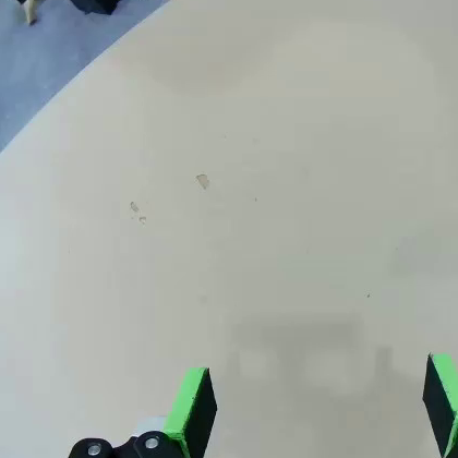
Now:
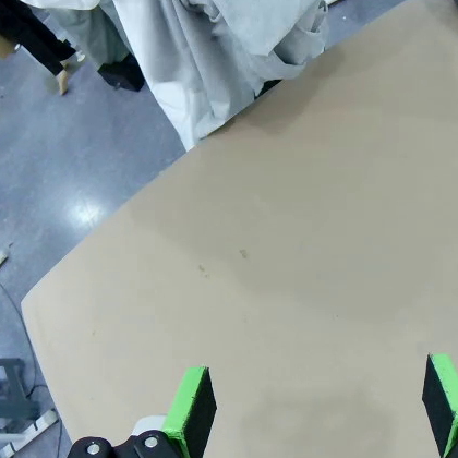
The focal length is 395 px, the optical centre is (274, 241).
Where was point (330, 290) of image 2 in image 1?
[357, 249]
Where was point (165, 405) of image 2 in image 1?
[85, 425]
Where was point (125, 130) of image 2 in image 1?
[94, 56]
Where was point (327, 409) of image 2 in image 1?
[345, 456]
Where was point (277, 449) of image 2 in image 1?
out of view
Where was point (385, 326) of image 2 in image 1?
[452, 317]
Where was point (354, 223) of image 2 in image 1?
[399, 132]
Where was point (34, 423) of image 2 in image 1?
out of view
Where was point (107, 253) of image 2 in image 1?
[10, 188]
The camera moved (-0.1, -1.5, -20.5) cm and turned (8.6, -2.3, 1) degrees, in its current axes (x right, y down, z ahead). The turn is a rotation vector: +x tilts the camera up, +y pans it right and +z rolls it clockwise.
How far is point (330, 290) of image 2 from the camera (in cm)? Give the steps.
Match in image 1: (357, 249)
Lens distortion: small
Corrected for the turn = (357, 249) rotated by (-8.6, 2.3, -1) degrees = (376, 308)
Disparity in x = 376 - 330 = 46 px
Pixels from centre = 376 - 274 = 102 px
Depth = (focal length * move right - pixels from centre * move ahead) / disparity = (395 * (-0.1) - 102 * (-20.5)) / 46 = (-39.5 - (-2091)) / 46 = 2051.5 / 46 = 44.6 cm
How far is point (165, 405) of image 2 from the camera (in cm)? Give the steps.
Match in image 1: (85, 425)
Lens distortion: too large to triangulate
Depth ≈ 45.5 cm
